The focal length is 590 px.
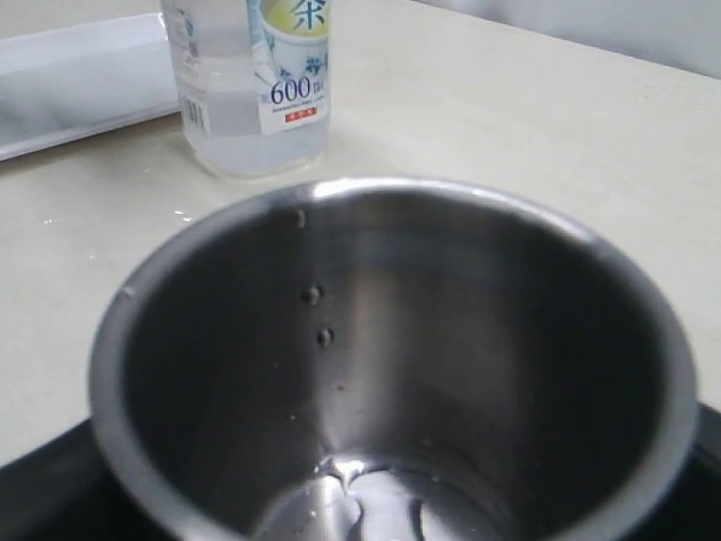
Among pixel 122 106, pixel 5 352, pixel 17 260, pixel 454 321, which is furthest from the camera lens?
pixel 122 106

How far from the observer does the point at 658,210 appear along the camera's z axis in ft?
0.824

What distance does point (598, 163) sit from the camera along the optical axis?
11.25 inches

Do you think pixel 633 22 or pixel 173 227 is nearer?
pixel 173 227

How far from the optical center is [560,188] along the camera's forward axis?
26.6 cm

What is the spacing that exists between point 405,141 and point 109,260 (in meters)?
0.156

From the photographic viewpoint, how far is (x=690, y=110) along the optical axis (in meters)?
0.340

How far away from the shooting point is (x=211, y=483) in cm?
10.3

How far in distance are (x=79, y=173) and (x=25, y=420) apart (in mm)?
148

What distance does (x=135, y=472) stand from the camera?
0.066m

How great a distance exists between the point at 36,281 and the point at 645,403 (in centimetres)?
20.2

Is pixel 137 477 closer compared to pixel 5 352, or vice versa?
pixel 137 477

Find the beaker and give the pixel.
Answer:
(254, 76)

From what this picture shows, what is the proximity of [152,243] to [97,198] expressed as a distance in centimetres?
4.8

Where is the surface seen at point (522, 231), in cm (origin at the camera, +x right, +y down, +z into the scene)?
(2.7, -0.6, 9.8)

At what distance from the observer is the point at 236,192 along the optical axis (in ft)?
0.861

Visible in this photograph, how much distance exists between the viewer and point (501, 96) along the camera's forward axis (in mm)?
359

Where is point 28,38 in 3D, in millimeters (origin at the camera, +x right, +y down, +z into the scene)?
(-237, -166, 422)

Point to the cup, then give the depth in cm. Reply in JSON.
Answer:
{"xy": [338, 306], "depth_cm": 11.2}
